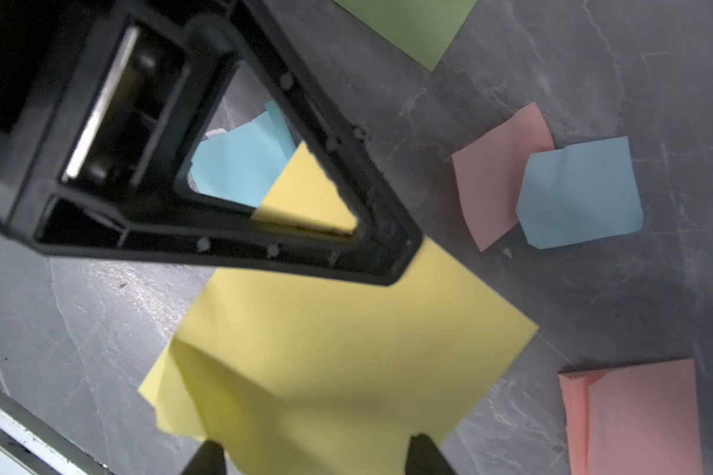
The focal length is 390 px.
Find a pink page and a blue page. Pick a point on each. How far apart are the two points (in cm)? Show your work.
Pink page: pixel (489, 163), depth ≈ 22.3 cm
Blue page: pixel (578, 200), depth ≈ 22.0 cm
Offset across the image ≈ 5.2 cm
Depth offset = 22.3 - 22.0 = 0.3 cm
Total distance = √(offset across the image² + depth offset²) = √(5.2² + 0.3²) = 5.2 cm
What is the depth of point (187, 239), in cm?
8.5
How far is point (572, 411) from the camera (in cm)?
22.2
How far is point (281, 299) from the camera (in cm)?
9.8
